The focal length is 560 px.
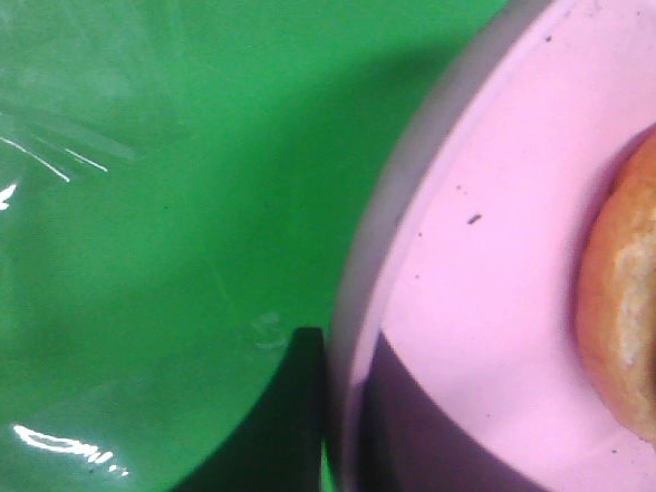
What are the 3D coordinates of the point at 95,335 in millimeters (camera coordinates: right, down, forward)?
(-86, 33, 209)

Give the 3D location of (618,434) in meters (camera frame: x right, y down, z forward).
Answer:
(0.080, 0.052, 0.159)

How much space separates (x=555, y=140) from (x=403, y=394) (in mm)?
69

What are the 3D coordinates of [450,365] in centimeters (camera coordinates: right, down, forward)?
(2.8, 2.7, 12.9)

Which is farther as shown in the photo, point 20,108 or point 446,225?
point 20,108

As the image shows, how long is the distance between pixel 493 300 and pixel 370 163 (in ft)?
0.422

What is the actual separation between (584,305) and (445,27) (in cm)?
15.2

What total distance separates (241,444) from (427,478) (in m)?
0.024

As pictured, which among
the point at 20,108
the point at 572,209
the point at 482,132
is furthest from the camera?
the point at 20,108

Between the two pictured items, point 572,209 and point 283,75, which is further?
point 283,75

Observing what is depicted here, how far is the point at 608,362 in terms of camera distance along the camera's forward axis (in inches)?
5.53

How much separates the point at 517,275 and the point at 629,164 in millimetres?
39

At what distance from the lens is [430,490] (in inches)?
2.54

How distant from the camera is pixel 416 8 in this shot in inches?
9.22

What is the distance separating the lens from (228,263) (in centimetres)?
22.9

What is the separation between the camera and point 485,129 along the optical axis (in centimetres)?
11.2

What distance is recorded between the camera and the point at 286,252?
0.796 feet

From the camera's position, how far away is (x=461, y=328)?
12.8cm

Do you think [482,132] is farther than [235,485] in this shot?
Yes

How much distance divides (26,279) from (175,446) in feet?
0.324

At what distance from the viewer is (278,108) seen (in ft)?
0.718

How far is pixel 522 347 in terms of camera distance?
141 millimetres

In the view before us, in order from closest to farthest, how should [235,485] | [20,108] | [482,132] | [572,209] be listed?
1. [235,485]
2. [482,132]
3. [572,209]
4. [20,108]
